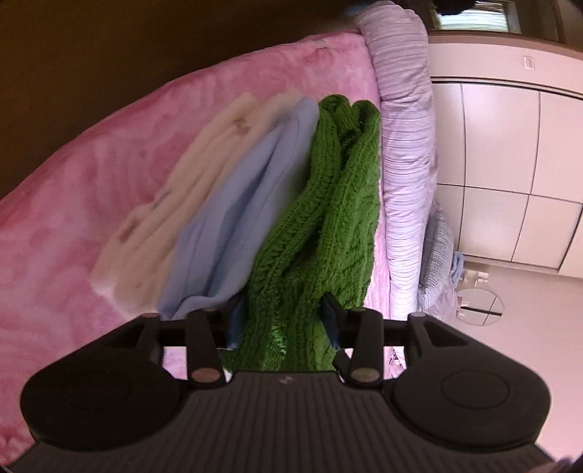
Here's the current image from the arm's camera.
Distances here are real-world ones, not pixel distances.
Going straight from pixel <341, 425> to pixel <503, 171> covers 8 feet.
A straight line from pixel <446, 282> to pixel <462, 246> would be 6 feet long.
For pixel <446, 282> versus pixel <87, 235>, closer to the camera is pixel <87, 235>.
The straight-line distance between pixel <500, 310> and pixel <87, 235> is 9 feet.
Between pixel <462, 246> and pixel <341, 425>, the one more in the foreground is pixel <341, 425>.
